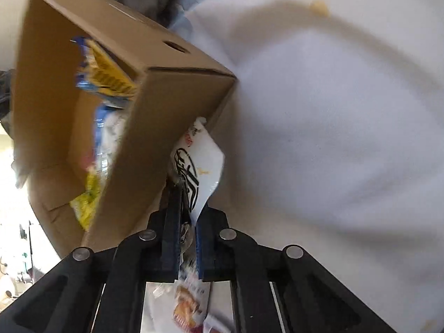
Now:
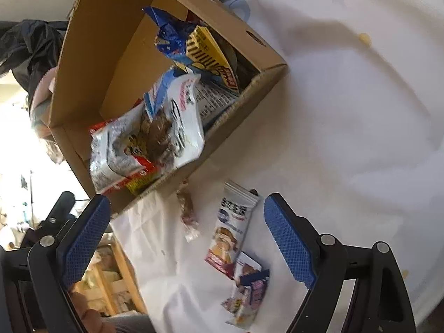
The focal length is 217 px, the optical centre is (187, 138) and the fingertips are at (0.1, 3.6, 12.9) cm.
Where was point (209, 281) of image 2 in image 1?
out of view
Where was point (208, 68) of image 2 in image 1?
[121, 93]
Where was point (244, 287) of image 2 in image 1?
out of view
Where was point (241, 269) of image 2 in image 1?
out of view
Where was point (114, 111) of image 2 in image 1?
[80, 158]
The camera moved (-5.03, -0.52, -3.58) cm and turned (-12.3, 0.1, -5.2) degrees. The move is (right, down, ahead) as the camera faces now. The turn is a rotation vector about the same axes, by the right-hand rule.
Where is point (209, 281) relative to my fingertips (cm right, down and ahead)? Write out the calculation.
In image 1: out of view, so can't triangulate
Depth by eye ~ 22.8 cm
Right of the camera ~ 2.9 cm
Down from the camera ~ 18.1 cm
Offset = (right, down, depth) - fingertips = (2.9, 18.1, 22.8) - (0.1, 3.6, 12.9) = (2.8, 14.5, 9.9) cm
Between the fingers? no
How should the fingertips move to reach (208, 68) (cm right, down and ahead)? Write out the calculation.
In image 1: (121, 93)
Lens distortion: small
With the camera's turn undone = (121, 93) rotated by (12.3, -0.1, 5.2) degrees = (123, 35)
Shift in x = 123 - 208 = -85 px
Pixels from centre = 123 - 187 = -64 px
Depth = (focal length * move right - pixels from centre * move ahead) / shift = (217 * (-5.03) - (-64) * (-3.58)) / (-85) = (-1091.51 - 229.12) / (-85) = -1320.63 / (-85) = 15.5 cm
Right of the camera ~ 1.6 cm
Down from the camera ~ -5.2 cm
Offset = (right, down, depth) - fingertips = (1.6, -5.2, 15.5) - (0.1, 3.6, 12.9) = (1.5, -8.8, 2.6) cm
Between the fingers? no
